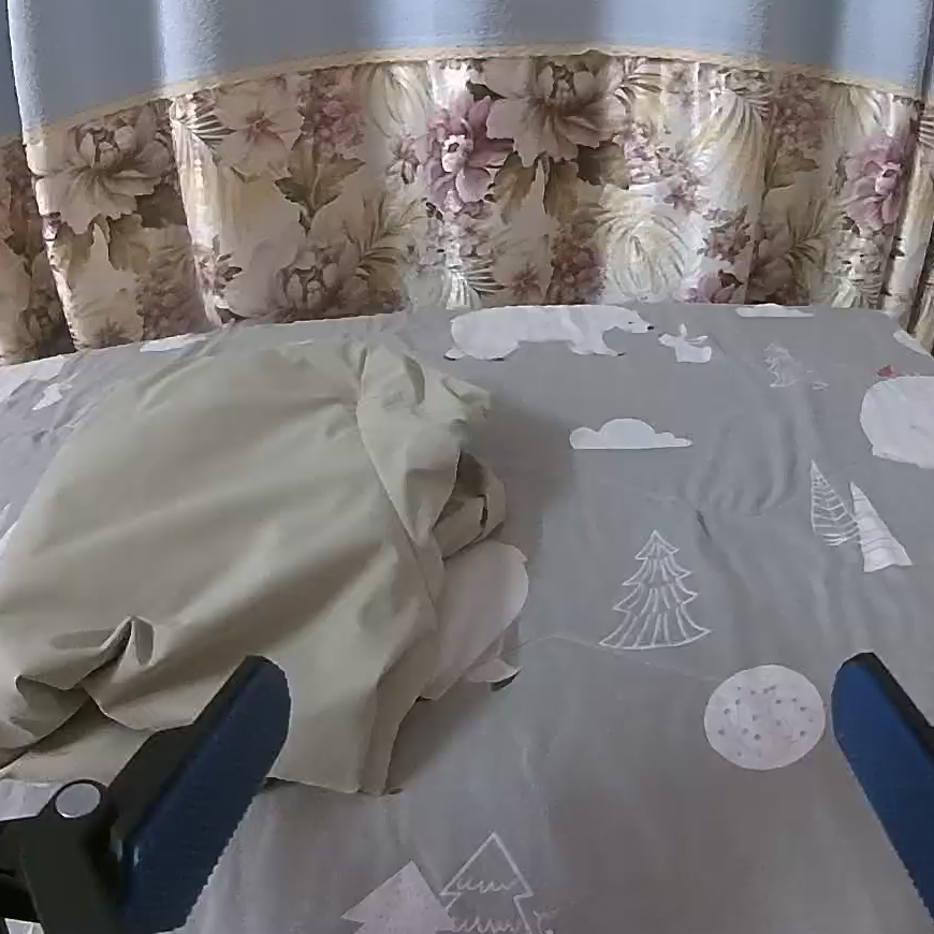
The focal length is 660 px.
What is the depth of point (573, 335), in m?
0.566
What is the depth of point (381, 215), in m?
0.662
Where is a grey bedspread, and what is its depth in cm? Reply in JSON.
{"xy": [623, 931], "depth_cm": 20.1}
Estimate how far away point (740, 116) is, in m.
0.552
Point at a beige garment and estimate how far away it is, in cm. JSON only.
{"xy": [253, 499], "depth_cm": 28.5}
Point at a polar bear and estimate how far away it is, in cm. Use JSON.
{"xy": [486, 334], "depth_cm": 56.4}
